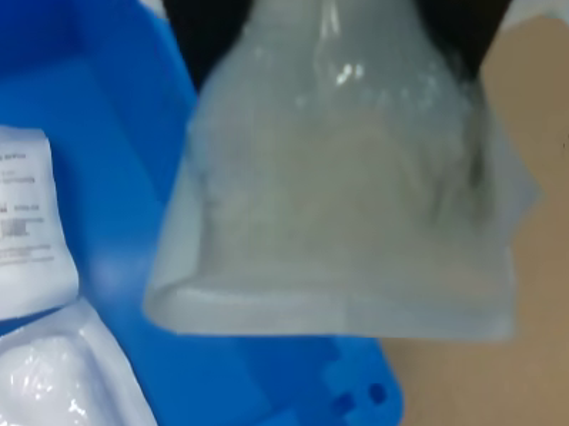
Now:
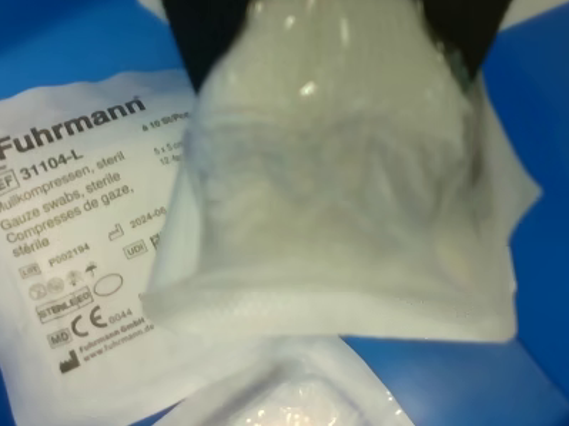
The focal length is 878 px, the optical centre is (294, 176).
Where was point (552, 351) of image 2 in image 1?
[247, 355]
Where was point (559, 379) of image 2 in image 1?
[255, 379]
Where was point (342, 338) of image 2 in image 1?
[111, 327]
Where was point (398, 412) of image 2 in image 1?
[130, 379]
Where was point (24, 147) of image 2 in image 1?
out of view
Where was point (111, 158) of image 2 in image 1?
out of view
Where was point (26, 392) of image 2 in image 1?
out of view
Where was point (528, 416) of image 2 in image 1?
[229, 402]
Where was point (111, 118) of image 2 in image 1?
out of view
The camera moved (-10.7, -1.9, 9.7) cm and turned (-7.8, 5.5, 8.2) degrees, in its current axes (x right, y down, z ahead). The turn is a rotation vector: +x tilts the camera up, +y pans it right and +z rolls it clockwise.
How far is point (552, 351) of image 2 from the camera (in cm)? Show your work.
Same point in image 1: (247, 355)
Lens distortion: small
With the camera's turn undone = (247, 355) rotated by (7.8, -5.5, -8.2) degrees = (181, 245)
Disparity in x = 181 - 552 = -371 px
Pixels from centre = 181 - 294 = -113 px
Depth = (focal length × move right - pixels from centre × move ahead) / disparity = (878 × (-10.7) - (-113) × 9.7) / (-371) = (-9394.6 - (-1096.1)) / (-371) = -8298.5 / (-371) = 22.4 cm
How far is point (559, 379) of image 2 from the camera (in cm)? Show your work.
Same point in image 1: (255, 379)
Lens distortion: small
With the camera's turn undone = (255, 379) rotated by (7.8, -5.5, -8.2) degrees = (192, 267)
Disparity in x = 192 - 559 = -367 px
Pixels from centre = 192 - 294 = -102 px
Depth = (focal length × move right - pixels from centre × move ahead) / disparity = (878 × (-10.7) - (-102) × 9.7) / (-367) = (-9394.6 - (-989.4)) / (-367) = -8405.2 / (-367) = 22.9 cm
